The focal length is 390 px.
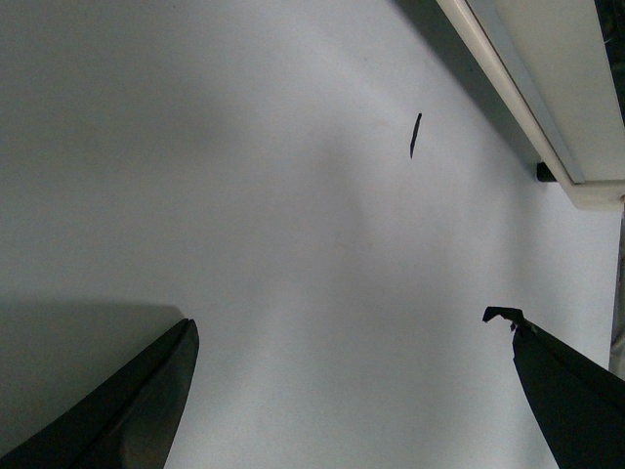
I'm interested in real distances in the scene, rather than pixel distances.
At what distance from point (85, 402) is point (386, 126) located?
13.5 centimetres

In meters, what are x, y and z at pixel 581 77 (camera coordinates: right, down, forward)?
(0.107, -0.064, 0.153)

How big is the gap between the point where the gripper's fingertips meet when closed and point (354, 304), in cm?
4.5

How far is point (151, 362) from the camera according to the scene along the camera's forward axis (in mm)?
79

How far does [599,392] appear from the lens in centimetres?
7.2

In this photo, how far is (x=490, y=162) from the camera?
23.5cm

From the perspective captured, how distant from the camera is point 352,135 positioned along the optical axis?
14.2 cm

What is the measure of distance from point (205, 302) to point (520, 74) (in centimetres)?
15.0

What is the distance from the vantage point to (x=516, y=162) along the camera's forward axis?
0.267 meters

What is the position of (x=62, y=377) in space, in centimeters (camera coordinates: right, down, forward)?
(-5.3, 2.9, 8.1)

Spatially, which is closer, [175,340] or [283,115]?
[175,340]

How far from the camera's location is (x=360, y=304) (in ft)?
0.489

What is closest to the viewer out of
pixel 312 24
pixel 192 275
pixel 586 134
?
pixel 192 275

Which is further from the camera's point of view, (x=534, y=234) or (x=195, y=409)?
(x=534, y=234)

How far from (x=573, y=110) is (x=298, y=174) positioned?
140 millimetres

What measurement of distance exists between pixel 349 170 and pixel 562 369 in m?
0.089

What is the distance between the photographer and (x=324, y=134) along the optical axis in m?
0.132

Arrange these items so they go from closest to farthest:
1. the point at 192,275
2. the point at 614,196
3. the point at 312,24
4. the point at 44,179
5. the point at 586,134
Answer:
the point at 44,179 < the point at 192,275 < the point at 312,24 < the point at 586,134 < the point at 614,196

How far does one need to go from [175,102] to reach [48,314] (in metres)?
0.056

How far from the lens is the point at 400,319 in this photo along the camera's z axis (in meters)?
0.169

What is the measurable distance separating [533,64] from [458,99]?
0.050 meters

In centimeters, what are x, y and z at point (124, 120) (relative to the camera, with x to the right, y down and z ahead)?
(-4.3, -2.7, 8.8)

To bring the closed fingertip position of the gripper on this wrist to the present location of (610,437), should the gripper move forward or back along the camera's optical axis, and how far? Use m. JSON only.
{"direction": "back", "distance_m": 0.032}

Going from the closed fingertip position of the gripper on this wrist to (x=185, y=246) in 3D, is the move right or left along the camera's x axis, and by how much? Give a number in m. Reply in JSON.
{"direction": "left", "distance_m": 0.041}

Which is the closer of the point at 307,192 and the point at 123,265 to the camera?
the point at 123,265

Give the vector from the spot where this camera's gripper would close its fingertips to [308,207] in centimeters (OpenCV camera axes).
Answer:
(-1.0, -3.2, 2.6)

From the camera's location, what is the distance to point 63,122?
0.080m
